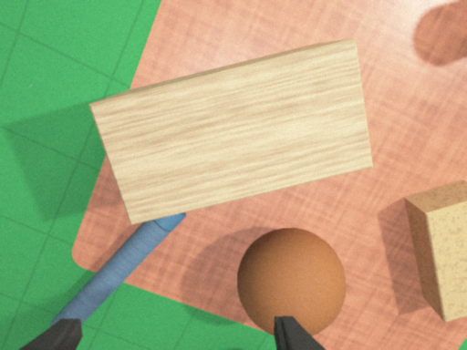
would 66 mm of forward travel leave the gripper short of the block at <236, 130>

no

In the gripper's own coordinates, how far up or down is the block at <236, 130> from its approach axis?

up: 65 mm

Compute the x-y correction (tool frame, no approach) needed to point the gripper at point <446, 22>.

right: 146 mm, up: 113 mm

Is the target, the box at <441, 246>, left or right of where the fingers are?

right

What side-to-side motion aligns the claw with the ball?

right: 52 mm

